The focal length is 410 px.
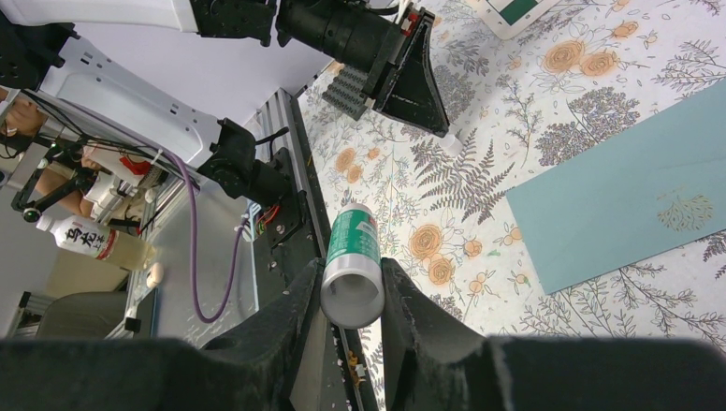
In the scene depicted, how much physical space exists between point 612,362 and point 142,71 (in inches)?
35.83

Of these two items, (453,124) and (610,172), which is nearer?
(610,172)

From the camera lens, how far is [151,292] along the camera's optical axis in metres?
0.845

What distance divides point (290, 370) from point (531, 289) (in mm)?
326

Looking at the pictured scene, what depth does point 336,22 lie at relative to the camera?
39.2cm

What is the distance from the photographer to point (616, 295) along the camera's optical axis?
296 mm

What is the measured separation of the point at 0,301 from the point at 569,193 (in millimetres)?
2513

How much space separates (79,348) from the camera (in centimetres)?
3.2

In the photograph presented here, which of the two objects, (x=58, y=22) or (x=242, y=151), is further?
(x=242, y=151)

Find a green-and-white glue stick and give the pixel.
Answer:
[352, 269]

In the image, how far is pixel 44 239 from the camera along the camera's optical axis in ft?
6.960

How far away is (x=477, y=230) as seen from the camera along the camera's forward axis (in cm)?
39.7

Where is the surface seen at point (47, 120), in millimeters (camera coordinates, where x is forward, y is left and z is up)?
(781, 622, 168)

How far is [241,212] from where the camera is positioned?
0.736 metres

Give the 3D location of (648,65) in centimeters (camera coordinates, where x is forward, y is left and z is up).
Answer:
(35.8, -25.0, 12.3)

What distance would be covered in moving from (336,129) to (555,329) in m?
0.444

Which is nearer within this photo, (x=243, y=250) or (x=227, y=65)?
(x=243, y=250)

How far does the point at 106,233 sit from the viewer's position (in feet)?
2.843
